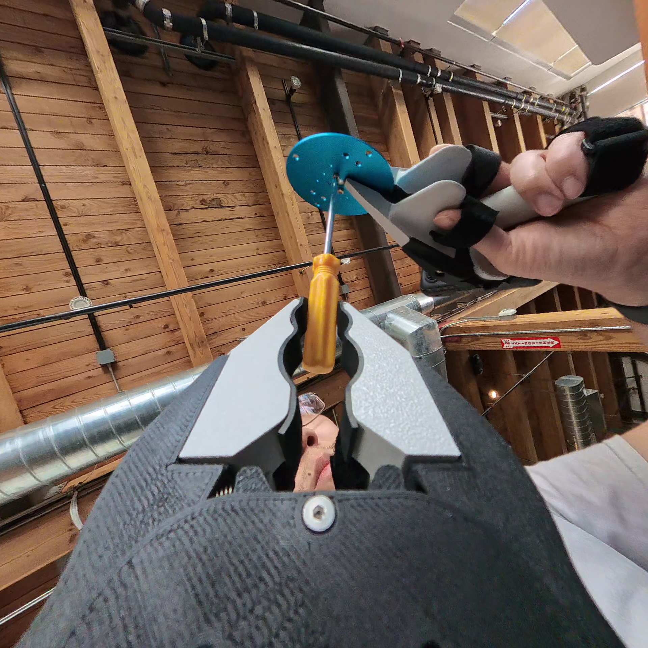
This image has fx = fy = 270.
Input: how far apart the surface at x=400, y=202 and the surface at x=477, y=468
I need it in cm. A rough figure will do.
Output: 18 centimetres.
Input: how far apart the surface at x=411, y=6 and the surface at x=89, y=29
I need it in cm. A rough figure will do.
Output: 367 centimetres.
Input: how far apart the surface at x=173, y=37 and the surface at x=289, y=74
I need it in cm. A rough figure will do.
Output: 124 centimetres.
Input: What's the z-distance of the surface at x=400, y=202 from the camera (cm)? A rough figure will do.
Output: 19 centimetres.
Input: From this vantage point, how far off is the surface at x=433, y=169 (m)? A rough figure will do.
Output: 0.19 metres.
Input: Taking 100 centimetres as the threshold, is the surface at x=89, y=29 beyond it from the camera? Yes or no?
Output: Yes.
